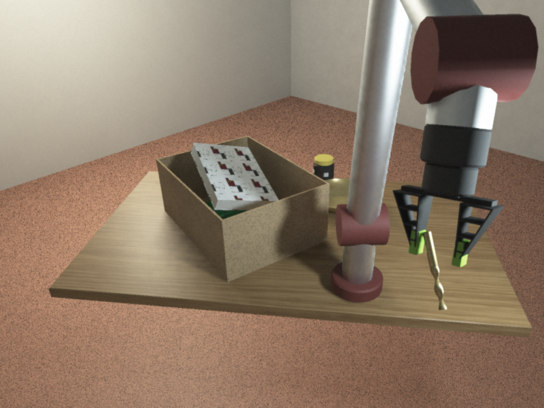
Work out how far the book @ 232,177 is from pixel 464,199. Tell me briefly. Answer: ~29.6 inches
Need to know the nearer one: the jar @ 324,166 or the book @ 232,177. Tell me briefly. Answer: Going with the book.
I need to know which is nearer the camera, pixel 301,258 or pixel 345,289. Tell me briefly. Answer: Pixel 345,289.
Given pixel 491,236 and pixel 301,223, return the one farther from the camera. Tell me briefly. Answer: My answer is pixel 491,236.
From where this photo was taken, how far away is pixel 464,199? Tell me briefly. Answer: Somewhere near 19.1 inches.
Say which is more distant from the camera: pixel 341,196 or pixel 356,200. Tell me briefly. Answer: Pixel 341,196 is farther.
